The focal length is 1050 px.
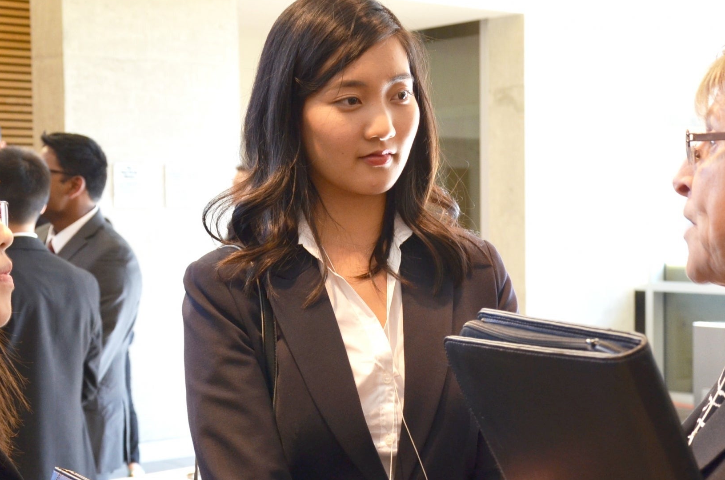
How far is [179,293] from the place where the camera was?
7028 mm

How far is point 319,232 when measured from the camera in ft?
5.98

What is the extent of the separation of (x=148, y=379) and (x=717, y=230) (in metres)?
5.99

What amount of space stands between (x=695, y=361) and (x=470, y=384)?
769 cm

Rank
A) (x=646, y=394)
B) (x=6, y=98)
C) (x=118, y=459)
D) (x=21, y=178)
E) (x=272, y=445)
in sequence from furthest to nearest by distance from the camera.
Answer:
(x=6, y=98) → (x=118, y=459) → (x=21, y=178) → (x=272, y=445) → (x=646, y=394)

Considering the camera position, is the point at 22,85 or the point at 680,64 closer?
the point at 22,85

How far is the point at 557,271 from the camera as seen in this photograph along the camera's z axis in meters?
9.51

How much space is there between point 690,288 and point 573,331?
9.17 m

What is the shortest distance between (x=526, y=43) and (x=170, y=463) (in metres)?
4.80

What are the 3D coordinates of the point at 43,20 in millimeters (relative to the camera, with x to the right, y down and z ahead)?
(-2025, -1391, 6717)

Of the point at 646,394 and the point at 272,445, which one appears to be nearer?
the point at 646,394

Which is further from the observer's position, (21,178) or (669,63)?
(669,63)

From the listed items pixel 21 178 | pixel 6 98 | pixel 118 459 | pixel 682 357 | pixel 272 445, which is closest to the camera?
pixel 272 445

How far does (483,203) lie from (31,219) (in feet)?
20.8

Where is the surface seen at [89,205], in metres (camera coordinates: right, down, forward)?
(-1.28, -0.16, 4.93)

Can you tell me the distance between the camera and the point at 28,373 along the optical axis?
127 inches

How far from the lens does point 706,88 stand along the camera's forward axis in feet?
4.32

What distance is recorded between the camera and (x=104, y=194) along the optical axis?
6661 millimetres

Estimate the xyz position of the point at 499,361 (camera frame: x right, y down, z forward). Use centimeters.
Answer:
(14, 13, 109)

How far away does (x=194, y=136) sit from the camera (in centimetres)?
709

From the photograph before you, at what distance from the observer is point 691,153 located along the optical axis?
1.32 m

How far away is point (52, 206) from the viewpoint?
16.1 ft

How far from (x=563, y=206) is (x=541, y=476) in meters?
8.55
